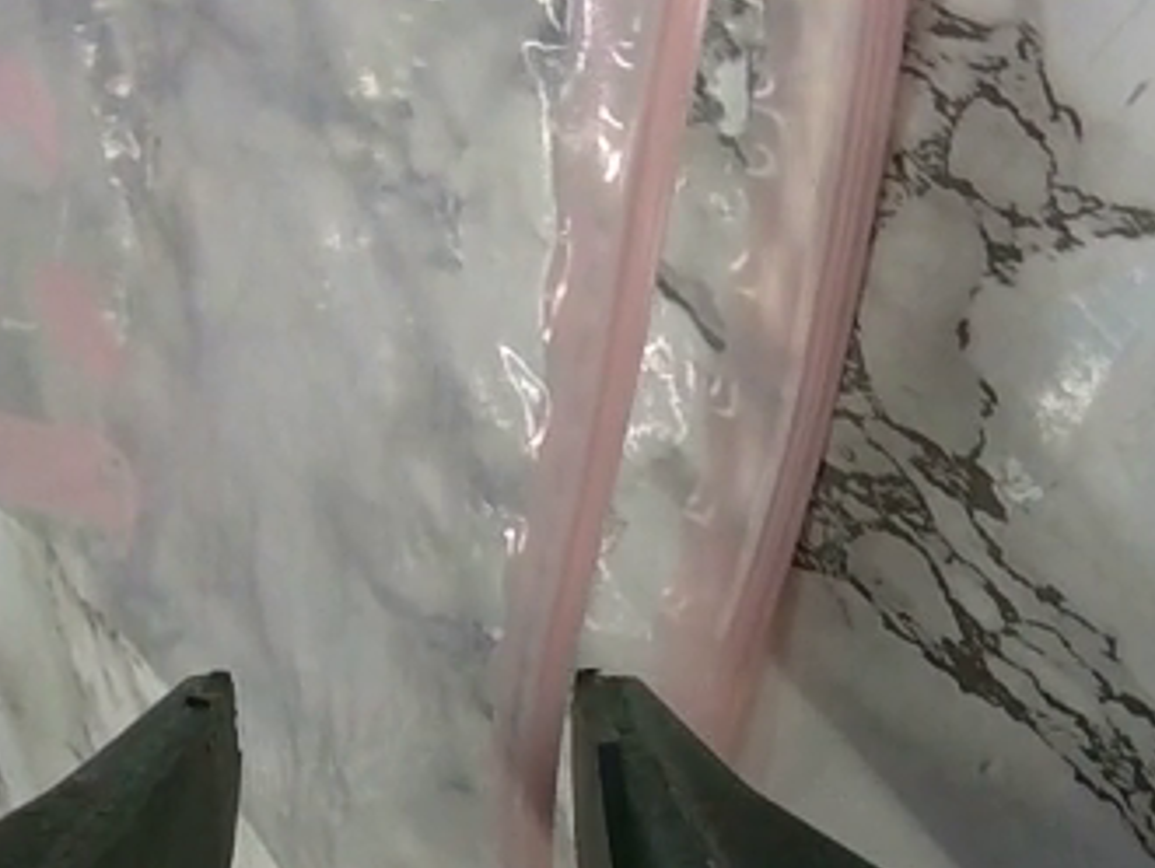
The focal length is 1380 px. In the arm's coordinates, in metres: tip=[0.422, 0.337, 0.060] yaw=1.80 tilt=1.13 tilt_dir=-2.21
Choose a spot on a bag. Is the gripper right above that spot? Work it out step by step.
Bag: at (281, 120)
Where the gripper would land: (669, 658)
Error right in the picture ~ -0.095 m
Error up in the picture ~ 0.081 m
Picture right, in the arm's axes = (cos(yaw), sin(yaw)) = (cos(1.80), sin(1.80)) = (-0.227, 0.974)
Picture up, in the arm's axes = (-sin(yaw), cos(yaw)) = (-0.974, -0.227)
Move = error right * picture right + error up * picture up = -0.095 * (-0.227, 0.974) + 0.081 * (-0.974, -0.227) = (-0.057, -0.111) m
New position = tip + move = (0.422, 0.337) + (-0.057, -0.111) = (0.365, 0.226) m
Distance to move = sqrt((-0.057)**2 + (-0.111)**2) = 0.125 m
Lined up (within 0.02 m)? 0.125 >= 0.02, so no
